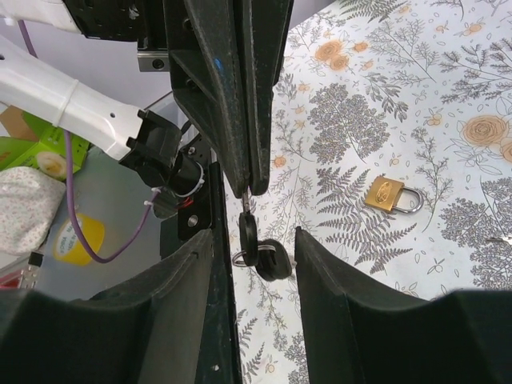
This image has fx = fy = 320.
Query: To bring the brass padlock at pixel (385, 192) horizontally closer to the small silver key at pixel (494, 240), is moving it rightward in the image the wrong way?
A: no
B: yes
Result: A
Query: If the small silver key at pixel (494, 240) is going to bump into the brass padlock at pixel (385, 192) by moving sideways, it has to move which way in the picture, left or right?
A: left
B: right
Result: A
